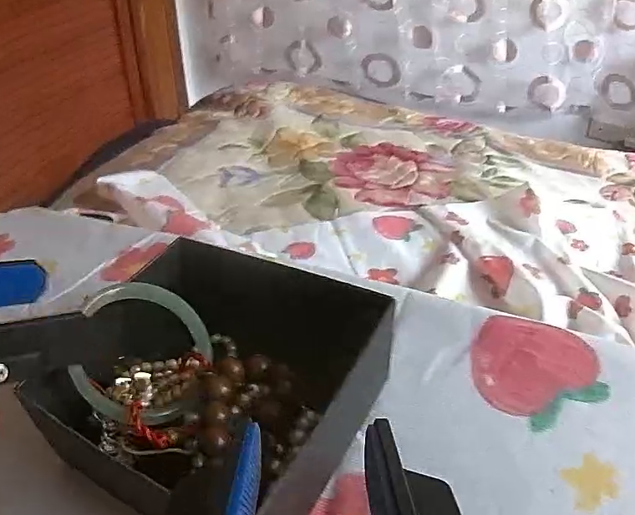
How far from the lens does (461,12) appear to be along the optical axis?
172.3 cm

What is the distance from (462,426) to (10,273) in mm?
218

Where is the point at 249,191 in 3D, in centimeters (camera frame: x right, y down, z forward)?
(-13.2, -13.0, 99.5)

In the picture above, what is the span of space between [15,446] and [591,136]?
81.37 inches

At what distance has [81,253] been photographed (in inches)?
14.99

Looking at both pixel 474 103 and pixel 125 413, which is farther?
pixel 474 103

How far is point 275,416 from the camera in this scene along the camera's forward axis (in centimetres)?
20.6

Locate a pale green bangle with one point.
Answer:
(180, 312)

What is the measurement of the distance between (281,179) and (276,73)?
4.262 feet

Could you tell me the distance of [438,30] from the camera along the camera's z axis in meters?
1.799

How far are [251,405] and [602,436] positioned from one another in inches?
7.01

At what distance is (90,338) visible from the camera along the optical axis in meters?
0.162

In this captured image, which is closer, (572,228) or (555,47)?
(572,228)

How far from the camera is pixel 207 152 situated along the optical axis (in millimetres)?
1083

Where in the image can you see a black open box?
(348,364)

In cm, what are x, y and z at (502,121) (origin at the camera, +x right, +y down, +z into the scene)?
(72.8, -55.1, 190.4)

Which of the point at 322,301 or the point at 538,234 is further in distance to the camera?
the point at 538,234

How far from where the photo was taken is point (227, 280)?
27.0 cm

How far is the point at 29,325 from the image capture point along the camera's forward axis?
14.2 centimetres
